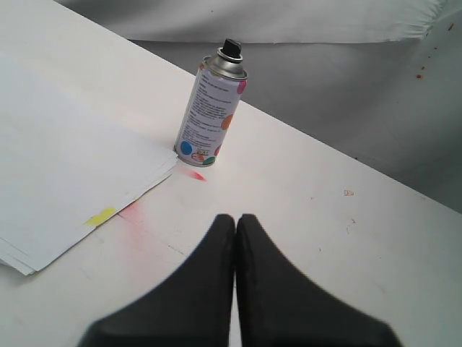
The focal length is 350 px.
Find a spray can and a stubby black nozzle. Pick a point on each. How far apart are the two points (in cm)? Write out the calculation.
Spray can: at (220, 83), depth ≈ 33.4 cm
Stubby black nozzle: at (232, 47), depth ≈ 32.8 cm
Gap in the image plane ≈ 3.3 cm
Depth gap = 33.4 − 32.8 = 0.6 cm
Distance = √(gap in the image plane² + depth gap²) = √(3.3² + 0.6²) = 3.4 cm
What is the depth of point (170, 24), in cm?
101.1
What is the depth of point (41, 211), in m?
0.331
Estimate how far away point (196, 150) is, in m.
0.447
